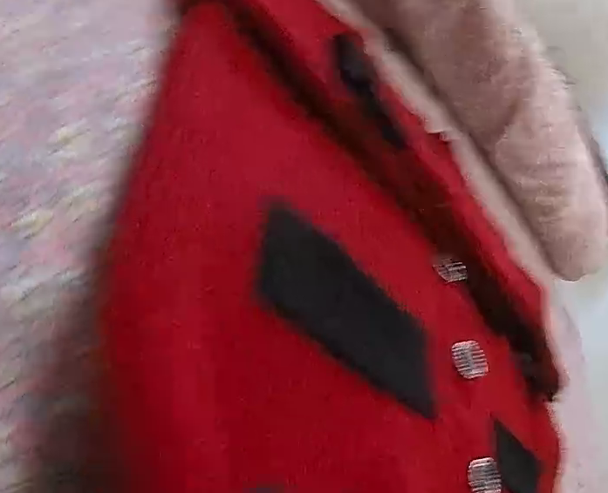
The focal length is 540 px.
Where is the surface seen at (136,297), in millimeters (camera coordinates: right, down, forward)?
(-37, 11, 115)

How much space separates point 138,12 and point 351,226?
5.07 inches

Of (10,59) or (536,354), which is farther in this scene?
(536,354)

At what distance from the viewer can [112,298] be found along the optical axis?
0.114 metres

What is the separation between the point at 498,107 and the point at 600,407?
1528 mm

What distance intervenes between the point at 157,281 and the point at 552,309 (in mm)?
788

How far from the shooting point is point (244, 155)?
0.625ft

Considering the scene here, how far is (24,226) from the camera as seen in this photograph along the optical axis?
0.375 feet

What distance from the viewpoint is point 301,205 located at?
0.207 m

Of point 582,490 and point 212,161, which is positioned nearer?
point 212,161

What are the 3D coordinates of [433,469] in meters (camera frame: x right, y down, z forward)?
(0.057, 0.090, 0.206)

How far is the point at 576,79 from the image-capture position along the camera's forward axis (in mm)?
2627

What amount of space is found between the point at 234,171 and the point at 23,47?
8.0 centimetres

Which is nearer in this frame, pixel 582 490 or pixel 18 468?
pixel 18 468

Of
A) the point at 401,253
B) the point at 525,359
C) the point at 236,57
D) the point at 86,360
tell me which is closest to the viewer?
the point at 86,360

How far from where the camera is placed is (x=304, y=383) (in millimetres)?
161

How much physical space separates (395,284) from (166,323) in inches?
6.14

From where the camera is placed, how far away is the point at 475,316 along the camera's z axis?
0.356 metres

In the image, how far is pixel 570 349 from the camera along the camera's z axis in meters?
0.790

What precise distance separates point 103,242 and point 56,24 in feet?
0.276

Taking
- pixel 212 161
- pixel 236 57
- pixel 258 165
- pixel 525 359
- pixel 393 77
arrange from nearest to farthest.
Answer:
pixel 212 161 < pixel 258 165 < pixel 236 57 < pixel 525 359 < pixel 393 77

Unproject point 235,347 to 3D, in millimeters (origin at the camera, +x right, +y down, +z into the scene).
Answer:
(-18, 27, 142)

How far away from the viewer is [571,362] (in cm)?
75.7
